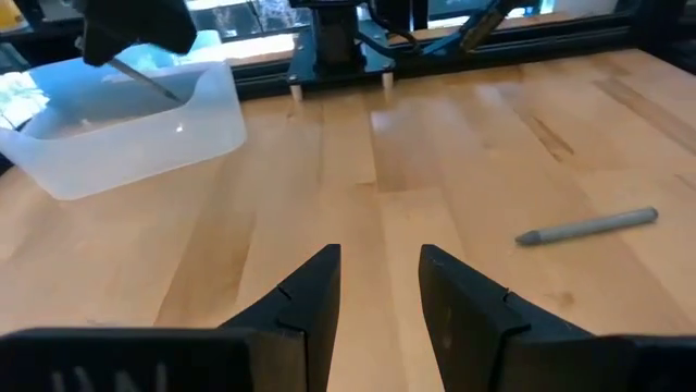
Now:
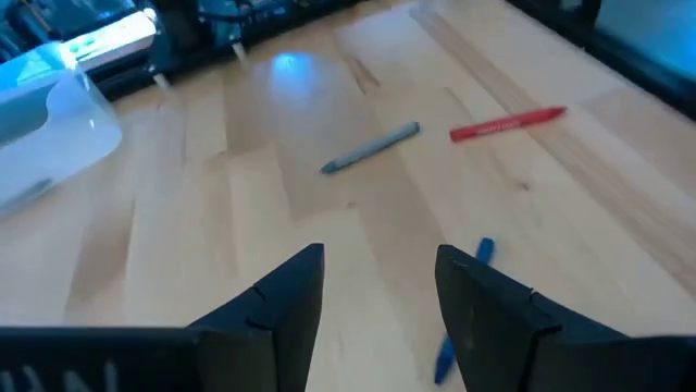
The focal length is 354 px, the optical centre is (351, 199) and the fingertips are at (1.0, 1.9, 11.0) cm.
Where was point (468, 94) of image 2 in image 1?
out of view
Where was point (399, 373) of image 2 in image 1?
out of view
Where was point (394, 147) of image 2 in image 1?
[618, 233]
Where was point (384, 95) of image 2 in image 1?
[586, 167]
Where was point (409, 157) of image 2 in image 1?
[647, 252]
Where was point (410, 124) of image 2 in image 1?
[646, 210]
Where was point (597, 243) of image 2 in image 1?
out of view
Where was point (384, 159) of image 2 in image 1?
[602, 245]
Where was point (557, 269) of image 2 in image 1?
out of view
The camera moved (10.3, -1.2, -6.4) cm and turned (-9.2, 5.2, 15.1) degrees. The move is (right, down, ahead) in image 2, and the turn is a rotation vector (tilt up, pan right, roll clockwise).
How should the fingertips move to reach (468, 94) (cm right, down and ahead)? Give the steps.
Match in image 1: out of view, so can't triangulate
Depth ≈ 30.4 cm
Right of the camera = (x - centre x) × depth / focal length = (468 - 351) × 30.4 / 354 = 10.0 cm
Down from the camera = (y - centre y) × depth / focal length = (94 - 199) × 30.4 / 354 = -9.0 cm
From the fingertips = (right, down, depth) - fingertips = (10.0, -9.0, 30.4) - (1.0, 1.9, 11.0) = (9.0, -10.9, 19.4) cm
Between the fingers? no
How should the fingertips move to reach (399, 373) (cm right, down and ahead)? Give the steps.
Match in image 1: out of view, so can't triangulate
Depth ≈ 18.6 cm
Right of the camera = (x - centre x) × depth / focal length = (399 - 351) × 18.6 / 354 = 2.5 cm
Down from the camera = (y - centre y) × depth / focal length = (373 - 199) × 18.6 / 354 = 9.1 cm
From the fingertips = (right, down, depth) - fingertips = (2.5, 9.1, 18.6) - (1.0, 1.9, 11.0) = (1.5, 7.2, 7.6) cm
Between the fingers? no
